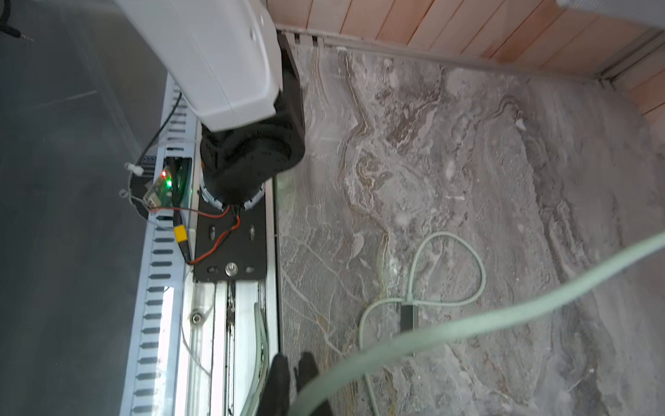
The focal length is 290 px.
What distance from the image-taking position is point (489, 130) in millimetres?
487

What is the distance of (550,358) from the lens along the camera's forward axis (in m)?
0.36

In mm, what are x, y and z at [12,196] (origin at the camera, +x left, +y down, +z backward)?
(301, -10, -234)

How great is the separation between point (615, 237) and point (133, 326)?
0.62 meters

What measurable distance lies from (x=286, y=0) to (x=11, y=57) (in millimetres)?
377

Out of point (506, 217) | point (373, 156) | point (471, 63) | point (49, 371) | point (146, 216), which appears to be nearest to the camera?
point (49, 371)

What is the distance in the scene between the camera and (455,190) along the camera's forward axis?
41.7cm

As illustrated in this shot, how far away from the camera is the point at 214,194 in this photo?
0.894ft

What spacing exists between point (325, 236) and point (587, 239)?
1.242 ft

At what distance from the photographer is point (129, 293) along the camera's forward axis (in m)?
0.24

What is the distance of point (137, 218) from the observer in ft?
0.88

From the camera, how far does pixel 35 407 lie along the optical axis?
0.639 ft

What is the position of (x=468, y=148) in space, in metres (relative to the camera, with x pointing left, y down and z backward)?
(-0.193, -0.082, -0.457)

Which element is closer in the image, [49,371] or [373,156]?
[49,371]

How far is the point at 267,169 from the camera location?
0.21 meters

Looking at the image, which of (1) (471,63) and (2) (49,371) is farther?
(1) (471,63)

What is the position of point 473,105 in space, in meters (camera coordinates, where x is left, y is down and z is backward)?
(-0.218, -0.153, -0.499)

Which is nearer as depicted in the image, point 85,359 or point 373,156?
point 85,359

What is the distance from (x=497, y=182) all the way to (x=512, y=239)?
0.08m

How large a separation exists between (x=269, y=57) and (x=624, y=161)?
2.133ft

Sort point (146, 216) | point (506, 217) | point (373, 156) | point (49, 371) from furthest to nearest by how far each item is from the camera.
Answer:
point (506, 217) > point (373, 156) > point (146, 216) > point (49, 371)

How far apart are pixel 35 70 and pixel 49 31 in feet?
0.20

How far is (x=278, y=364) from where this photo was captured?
0.09 metres
